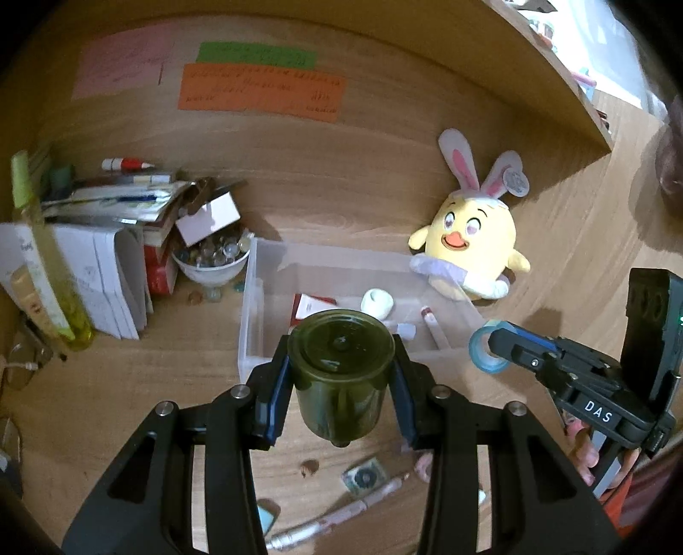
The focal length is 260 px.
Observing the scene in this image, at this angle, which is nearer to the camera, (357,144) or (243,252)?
(243,252)

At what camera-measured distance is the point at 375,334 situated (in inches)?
4.14

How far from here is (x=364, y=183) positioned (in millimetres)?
382

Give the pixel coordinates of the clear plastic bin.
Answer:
[252,299]

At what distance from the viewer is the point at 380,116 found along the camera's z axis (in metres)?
0.317

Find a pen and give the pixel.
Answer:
(341, 512)

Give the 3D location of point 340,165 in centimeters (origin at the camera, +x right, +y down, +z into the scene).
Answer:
(-0.1, -15.8, 35.2)

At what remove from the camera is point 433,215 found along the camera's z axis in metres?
0.459

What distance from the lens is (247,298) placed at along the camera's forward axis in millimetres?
214

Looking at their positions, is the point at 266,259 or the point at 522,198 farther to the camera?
the point at 522,198

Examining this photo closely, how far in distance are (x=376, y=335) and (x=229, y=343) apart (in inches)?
8.33

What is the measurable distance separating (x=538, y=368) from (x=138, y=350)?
1.175 feet

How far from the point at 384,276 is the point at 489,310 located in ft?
0.759

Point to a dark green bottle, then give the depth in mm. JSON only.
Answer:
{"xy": [340, 376], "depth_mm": 85}

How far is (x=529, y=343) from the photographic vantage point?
0.141 metres

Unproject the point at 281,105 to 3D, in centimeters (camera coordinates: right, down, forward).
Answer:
(-7.4, -21.3, 27.2)

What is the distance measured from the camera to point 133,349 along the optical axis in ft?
0.688

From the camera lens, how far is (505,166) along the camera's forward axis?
14.03 inches

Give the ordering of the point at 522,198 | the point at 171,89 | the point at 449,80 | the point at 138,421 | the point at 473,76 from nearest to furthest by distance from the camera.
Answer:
the point at 138,421 < the point at 171,89 < the point at 473,76 < the point at 449,80 < the point at 522,198

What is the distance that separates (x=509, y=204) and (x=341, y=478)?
18.88 inches
